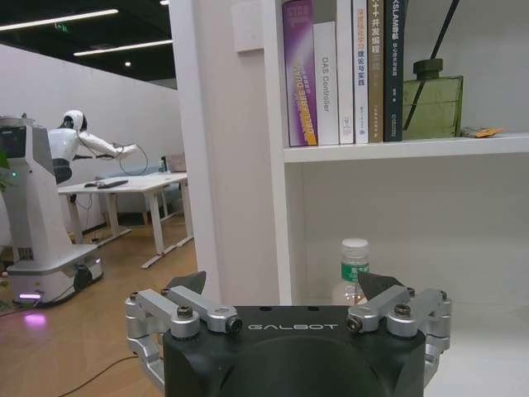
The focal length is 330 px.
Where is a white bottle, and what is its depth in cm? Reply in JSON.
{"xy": [348, 293], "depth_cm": 47.8}
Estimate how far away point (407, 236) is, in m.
0.66
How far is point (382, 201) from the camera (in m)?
0.66
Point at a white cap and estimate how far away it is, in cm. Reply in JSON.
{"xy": [353, 247], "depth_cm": 46.8}
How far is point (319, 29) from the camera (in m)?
0.45
